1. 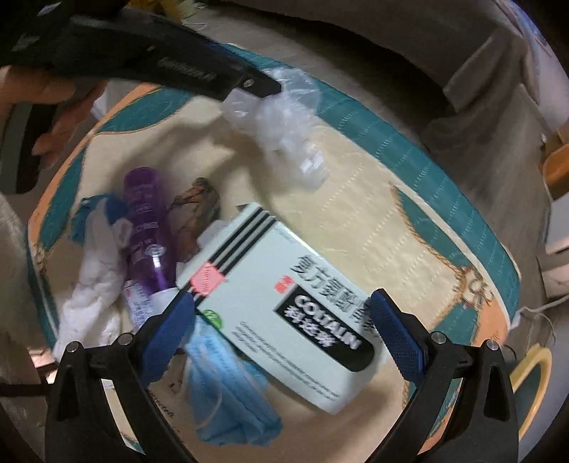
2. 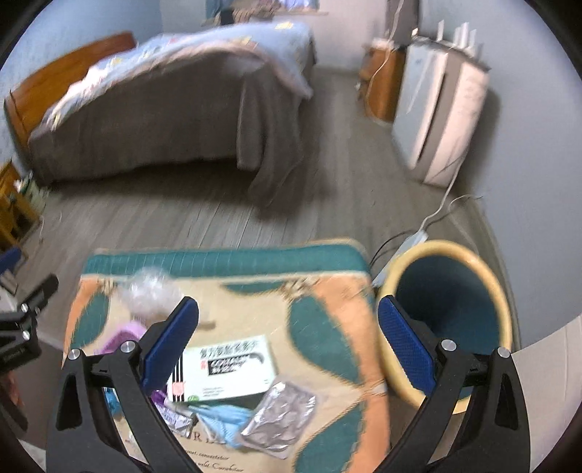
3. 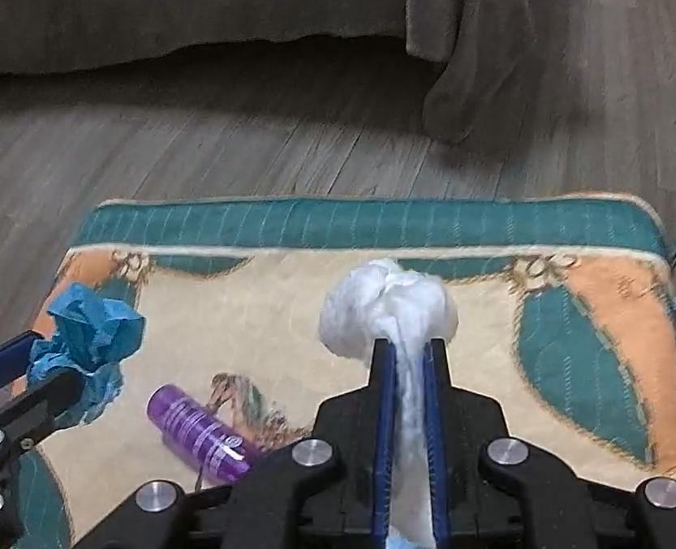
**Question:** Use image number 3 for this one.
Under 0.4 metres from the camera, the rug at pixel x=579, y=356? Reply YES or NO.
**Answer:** YES

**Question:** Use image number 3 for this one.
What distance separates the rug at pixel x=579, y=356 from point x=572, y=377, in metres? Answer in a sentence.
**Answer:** They're about 0.015 metres apart.

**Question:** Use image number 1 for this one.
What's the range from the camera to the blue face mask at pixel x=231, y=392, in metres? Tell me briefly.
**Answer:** Close to 0.100 metres.

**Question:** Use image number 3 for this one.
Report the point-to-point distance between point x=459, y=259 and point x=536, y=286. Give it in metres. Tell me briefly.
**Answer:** ~0.057 metres

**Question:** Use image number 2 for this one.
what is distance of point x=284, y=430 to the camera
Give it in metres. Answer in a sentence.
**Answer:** It's roughly 0.168 metres from the lens.

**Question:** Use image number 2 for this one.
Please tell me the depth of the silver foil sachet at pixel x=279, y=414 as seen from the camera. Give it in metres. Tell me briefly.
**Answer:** 0.173 metres, roughly.

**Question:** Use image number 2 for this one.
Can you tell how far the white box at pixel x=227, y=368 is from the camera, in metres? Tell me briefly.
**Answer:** Looks like 0.209 metres.

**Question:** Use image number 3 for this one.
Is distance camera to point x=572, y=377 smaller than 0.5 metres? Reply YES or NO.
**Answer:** YES

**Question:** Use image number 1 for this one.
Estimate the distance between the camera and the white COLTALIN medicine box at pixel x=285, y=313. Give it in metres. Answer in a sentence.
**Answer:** The white COLTALIN medicine box at pixel x=285, y=313 sits about 0.101 metres away.

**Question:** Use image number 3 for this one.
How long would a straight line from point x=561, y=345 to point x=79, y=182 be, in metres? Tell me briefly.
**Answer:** Estimated: 0.920 metres.

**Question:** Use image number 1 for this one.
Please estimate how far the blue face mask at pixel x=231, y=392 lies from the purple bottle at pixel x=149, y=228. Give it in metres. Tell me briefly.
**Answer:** Roughly 0.105 metres in a straight line.

